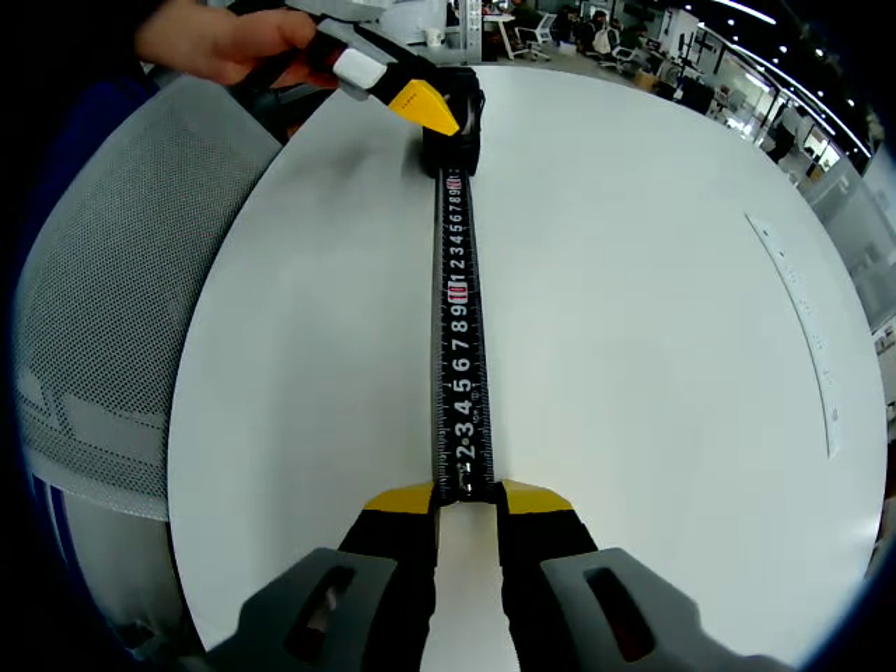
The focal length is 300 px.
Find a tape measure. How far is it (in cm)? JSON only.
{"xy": [465, 469], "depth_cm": 11.4}
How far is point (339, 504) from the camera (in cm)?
12.4
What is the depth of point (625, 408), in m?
0.139
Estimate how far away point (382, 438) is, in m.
0.138
